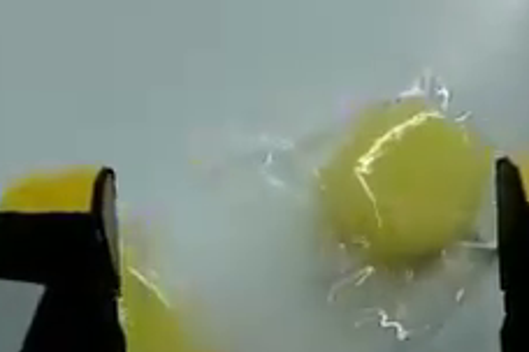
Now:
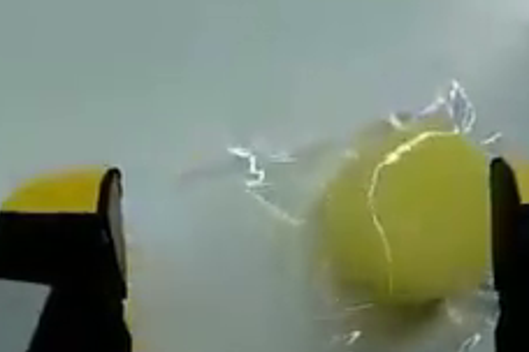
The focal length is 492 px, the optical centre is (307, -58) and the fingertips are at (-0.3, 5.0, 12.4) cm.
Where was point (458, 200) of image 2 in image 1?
[445, 169]
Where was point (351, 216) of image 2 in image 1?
[346, 190]
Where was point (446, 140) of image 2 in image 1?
[431, 120]
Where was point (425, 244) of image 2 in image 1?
[416, 210]
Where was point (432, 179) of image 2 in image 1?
[421, 154]
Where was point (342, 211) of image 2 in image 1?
[337, 187]
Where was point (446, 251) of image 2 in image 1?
[437, 214]
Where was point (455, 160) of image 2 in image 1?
[436, 136]
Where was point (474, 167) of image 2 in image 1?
[455, 141]
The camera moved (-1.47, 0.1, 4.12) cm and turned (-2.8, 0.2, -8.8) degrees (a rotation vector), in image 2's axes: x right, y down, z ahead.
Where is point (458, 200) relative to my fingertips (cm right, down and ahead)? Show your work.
Match in image 1: (445, 169)
Lens distortion: too large to triangulate
Depth by eye ≈ 17.3 cm
Right of the camera ≈ 6.1 cm
Down from the camera ≈ 10.5 cm
From the fingertips = (right, down, depth) − fingertips = (6.1, 10.5, 17.3) − (-0.3, 5.0, 12.4) = (6.4, 5.5, 4.9) cm
Would closing now pinch that exact spot? no
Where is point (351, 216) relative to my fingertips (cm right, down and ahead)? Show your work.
Match in image 1: (346, 190)
Lens distortion: noticeable, but triangulation still works here
Without the rotation = (346, 190) rotated by (2.8, -0.2, 8.8) degrees = (308, 163)
Parallax in y = 163 − 216 = -53 px
Pixels from centre = 163 − (-58) = 221 px
Depth = (focal length × move down − pixels from centre × move ahead) / parallax = (492 × 0.1 − 221 × 4.12) / (-53) = (49.2 − 910.52) / (-53) = -861.32 / (-53) = 16.3 cm
Right of the camera ≈ 1.6 cm
Down from the camera ≈ 10.3 cm
From the fingertips = (right, down, depth) − fingertips = (1.6, 10.3, 16.3) − (-0.3, 5.0, 12.4) = (1.9, 5.3, 3.9) cm
Would closing now pinch that exact spot? no
